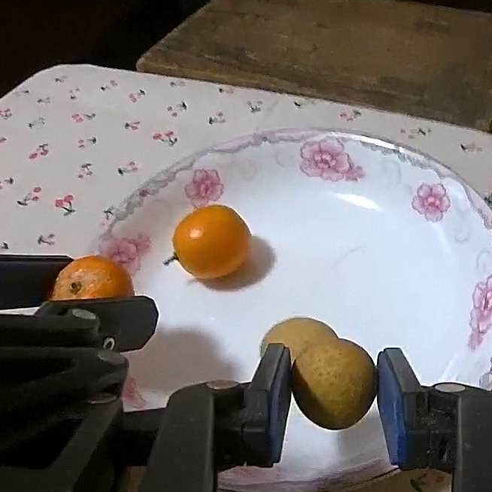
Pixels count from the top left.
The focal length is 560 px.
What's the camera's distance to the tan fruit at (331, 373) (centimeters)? The depth is 13.6 centimeters.
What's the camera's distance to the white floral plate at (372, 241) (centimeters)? The depth is 26.6 centimeters.
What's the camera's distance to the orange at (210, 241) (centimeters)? The depth is 23.9 centimeters.
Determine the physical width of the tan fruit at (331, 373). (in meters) The tan fruit at (331, 373): about 0.022 meters.
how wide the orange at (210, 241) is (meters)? 0.034 meters
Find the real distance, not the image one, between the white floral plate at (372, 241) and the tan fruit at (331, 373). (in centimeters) Somewhere around 13.4 centimeters.
